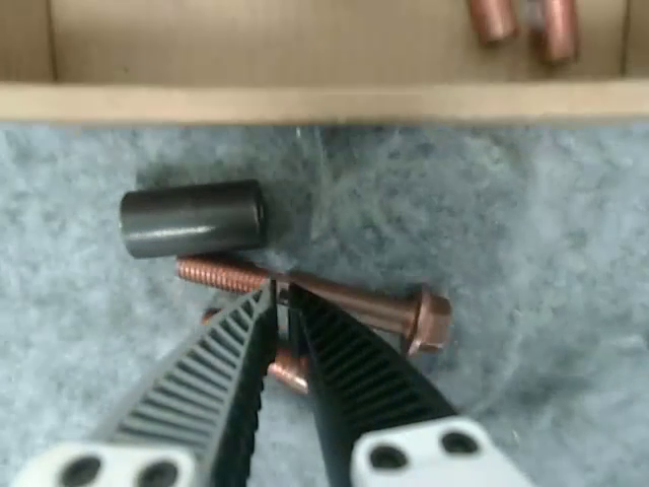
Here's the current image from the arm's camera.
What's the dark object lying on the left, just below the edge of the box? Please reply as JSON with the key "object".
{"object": "dark cylindrical sleeve"}

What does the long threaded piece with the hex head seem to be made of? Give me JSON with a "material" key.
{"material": "copper-coloured metal"}

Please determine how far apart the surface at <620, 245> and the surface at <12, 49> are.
0.175m.

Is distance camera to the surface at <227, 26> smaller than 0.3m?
Yes.

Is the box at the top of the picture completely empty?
No, it has copper-coloured pieces in it.

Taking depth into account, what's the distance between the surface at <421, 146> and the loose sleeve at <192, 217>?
0.067m.

